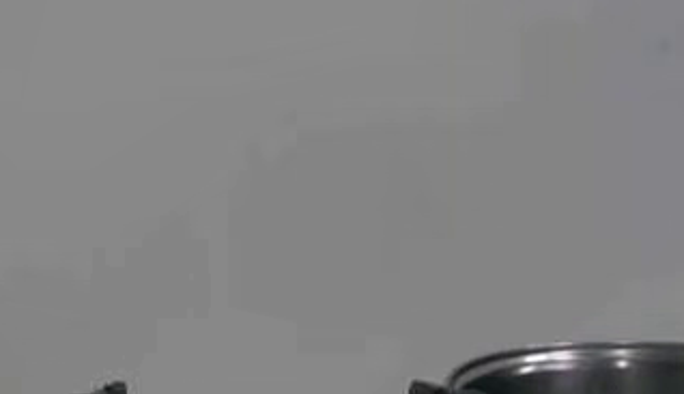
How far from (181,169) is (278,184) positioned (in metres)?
0.089

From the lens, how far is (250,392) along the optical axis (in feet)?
2.100

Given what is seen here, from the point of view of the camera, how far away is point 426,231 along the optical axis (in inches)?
26.24

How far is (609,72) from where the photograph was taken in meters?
0.694

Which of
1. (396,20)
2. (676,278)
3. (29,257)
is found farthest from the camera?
(676,278)

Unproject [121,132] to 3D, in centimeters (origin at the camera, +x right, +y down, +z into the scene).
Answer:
(-19.9, -5.8, 61.8)

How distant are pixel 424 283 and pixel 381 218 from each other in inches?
2.83

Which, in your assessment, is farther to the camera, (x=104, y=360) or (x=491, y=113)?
(x=491, y=113)

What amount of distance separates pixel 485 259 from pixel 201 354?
0.276 meters

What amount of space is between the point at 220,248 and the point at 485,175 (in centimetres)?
25.1

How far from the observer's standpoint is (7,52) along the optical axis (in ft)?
1.969

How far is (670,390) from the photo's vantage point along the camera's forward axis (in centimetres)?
52.9

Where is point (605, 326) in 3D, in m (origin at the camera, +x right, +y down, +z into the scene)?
(0.242, 0.121, 0.698)

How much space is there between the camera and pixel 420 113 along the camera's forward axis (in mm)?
664

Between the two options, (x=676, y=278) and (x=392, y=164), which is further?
(x=676, y=278)

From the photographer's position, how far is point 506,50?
0.677m

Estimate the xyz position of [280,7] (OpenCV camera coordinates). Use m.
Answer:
(-0.057, -0.170, 0.641)

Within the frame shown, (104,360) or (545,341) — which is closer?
(104,360)

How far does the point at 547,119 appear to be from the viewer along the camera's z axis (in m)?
0.685

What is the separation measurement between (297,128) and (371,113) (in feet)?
0.223

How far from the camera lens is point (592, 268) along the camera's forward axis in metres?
0.695

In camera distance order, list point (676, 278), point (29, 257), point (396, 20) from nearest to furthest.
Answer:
point (29, 257), point (396, 20), point (676, 278)

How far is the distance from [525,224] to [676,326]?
0.574 ft
